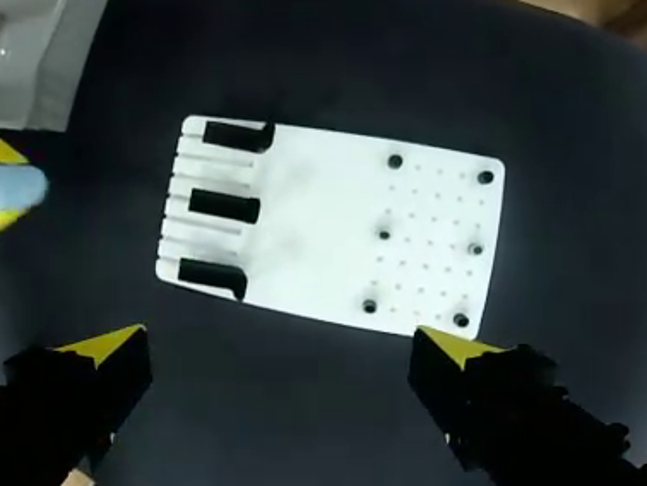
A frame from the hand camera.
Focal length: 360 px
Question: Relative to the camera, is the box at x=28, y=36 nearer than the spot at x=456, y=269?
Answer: nope

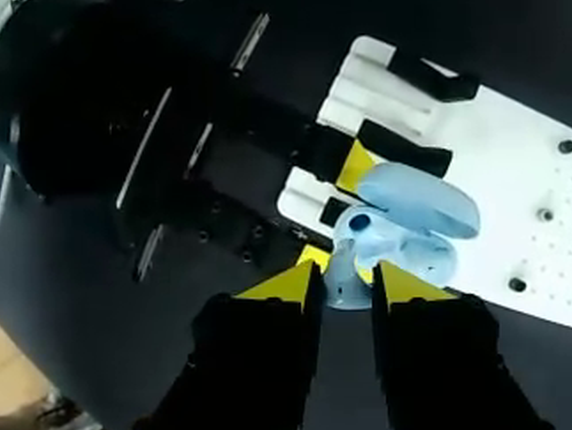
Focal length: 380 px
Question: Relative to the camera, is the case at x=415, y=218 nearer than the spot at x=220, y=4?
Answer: yep

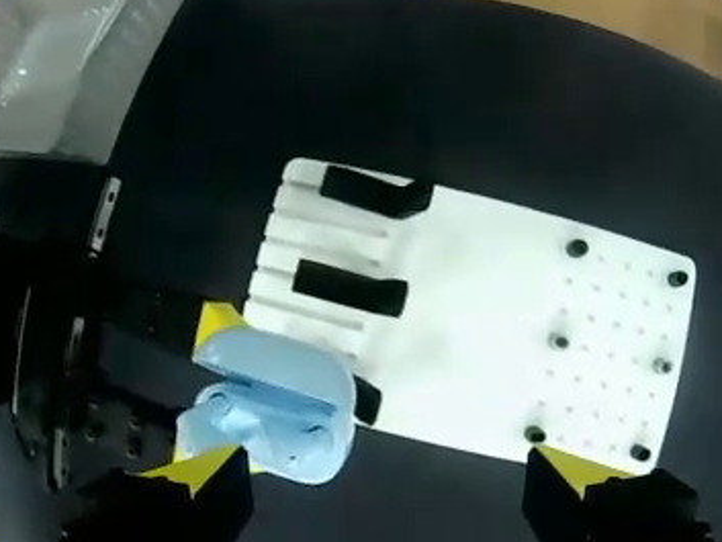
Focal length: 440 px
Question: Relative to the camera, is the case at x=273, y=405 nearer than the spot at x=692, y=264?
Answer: yep

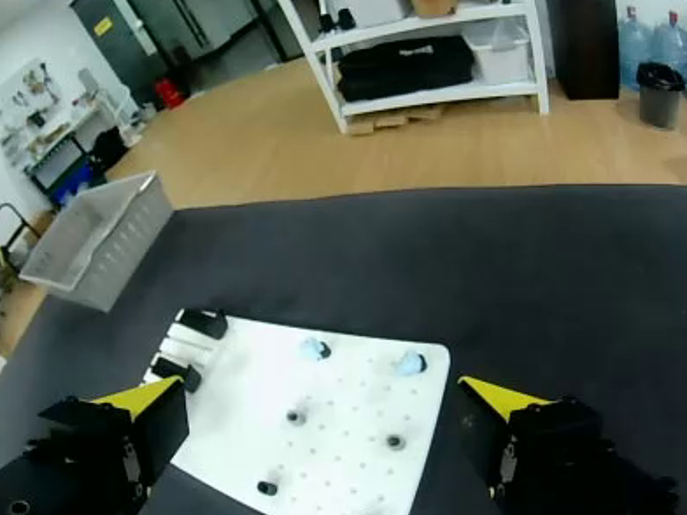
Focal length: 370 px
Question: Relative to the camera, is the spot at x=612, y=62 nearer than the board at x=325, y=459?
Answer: nope

